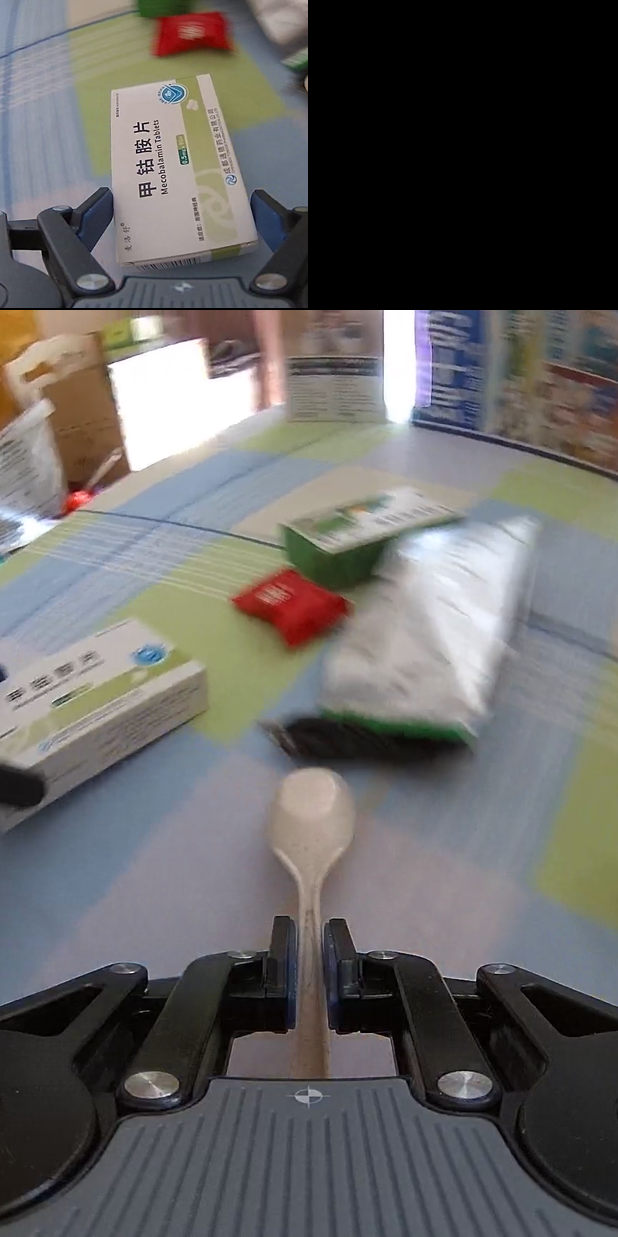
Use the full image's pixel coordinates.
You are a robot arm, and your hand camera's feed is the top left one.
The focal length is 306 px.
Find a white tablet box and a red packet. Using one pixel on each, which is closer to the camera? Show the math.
White tablet box: pixel (178, 165), depth ≈ 13.9 cm
Red packet: pixel (190, 39), depth ≈ 24.5 cm
Compare the depths: 13.9 < 24.5
Answer: white tablet box
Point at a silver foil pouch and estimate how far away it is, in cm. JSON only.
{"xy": [290, 0], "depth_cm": 22.9}
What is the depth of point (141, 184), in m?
0.135
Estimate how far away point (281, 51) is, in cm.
25.1
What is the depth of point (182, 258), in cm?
11.8
